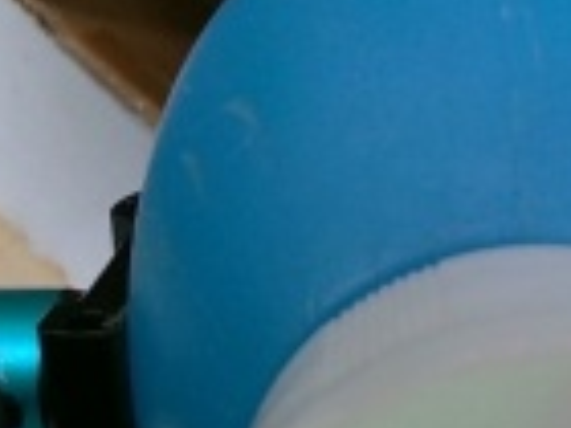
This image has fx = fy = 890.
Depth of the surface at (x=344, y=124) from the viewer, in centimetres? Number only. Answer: 8.6
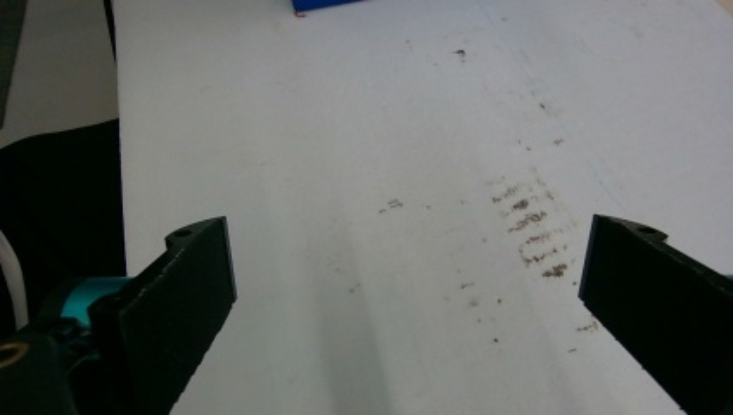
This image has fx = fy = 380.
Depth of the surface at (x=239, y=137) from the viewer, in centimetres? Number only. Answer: 25.8
